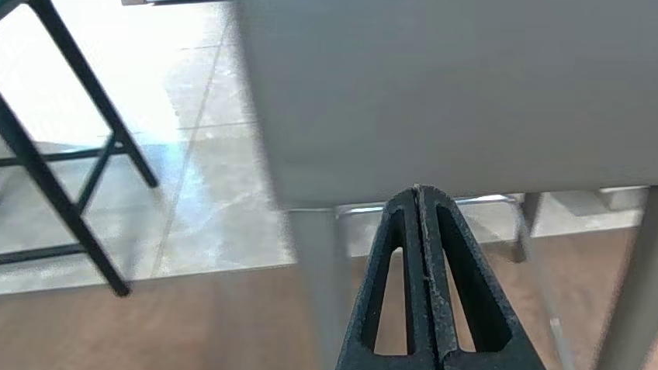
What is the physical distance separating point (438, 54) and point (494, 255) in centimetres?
78.6

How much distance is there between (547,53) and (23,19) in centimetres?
258.3

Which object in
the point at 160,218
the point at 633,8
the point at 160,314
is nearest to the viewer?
the point at 633,8

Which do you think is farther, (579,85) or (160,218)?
(160,218)

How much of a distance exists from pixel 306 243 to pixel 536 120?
204 millimetres

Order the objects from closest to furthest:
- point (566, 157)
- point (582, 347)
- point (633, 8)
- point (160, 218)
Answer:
point (633, 8), point (566, 157), point (582, 347), point (160, 218)

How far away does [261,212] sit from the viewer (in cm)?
119.0

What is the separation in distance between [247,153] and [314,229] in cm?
101.6

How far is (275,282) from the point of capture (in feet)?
3.33

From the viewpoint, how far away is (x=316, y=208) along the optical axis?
0.39 meters

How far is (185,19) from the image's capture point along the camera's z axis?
2212 mm

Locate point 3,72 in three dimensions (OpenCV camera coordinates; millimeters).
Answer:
(-1171, -401, 1949)

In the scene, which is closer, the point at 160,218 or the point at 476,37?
the point at 476,37

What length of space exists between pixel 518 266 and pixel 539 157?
68.5cm

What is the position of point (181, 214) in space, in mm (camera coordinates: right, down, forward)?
(-345, 73, 1211)

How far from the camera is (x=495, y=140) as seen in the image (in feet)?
1.15

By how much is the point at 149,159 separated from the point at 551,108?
4.093 ft

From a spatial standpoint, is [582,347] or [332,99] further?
[582,347]

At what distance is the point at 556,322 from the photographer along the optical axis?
2.832 feet

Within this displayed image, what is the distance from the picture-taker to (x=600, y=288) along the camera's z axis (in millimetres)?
910

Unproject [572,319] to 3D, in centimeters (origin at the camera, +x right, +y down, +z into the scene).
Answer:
(45.0, 24.9, 86.4)

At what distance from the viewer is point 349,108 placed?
33.6 cm

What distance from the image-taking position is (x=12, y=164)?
1226mm
